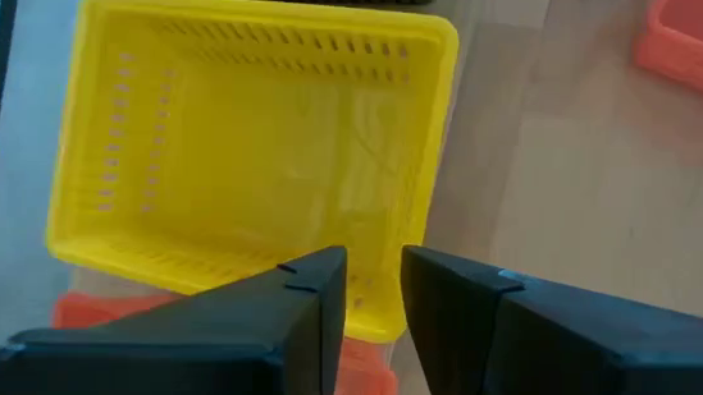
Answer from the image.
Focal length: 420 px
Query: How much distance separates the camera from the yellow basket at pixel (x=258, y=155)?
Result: 226 millimetres
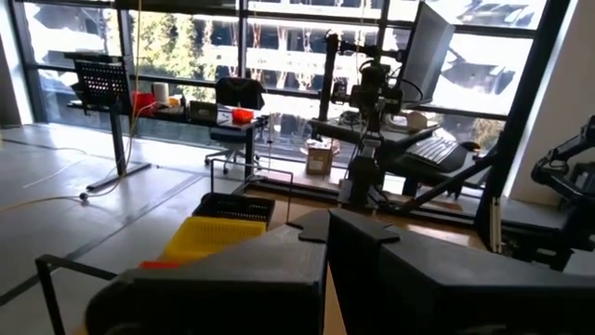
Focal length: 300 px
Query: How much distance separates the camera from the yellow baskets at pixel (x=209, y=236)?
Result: 593 millimetres
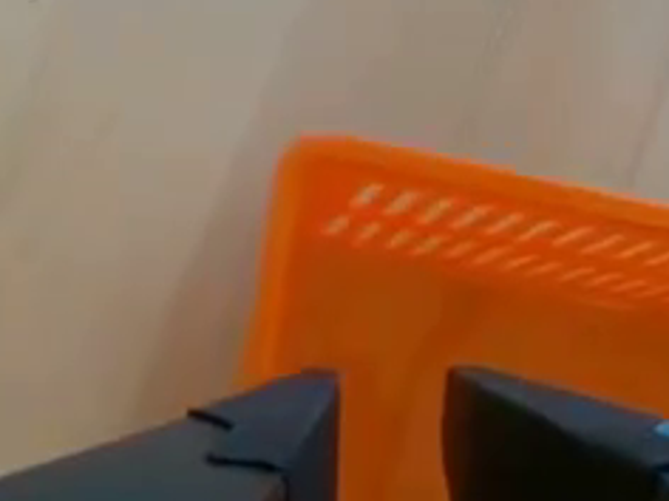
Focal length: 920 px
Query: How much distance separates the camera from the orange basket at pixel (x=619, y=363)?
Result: 225 millimetres
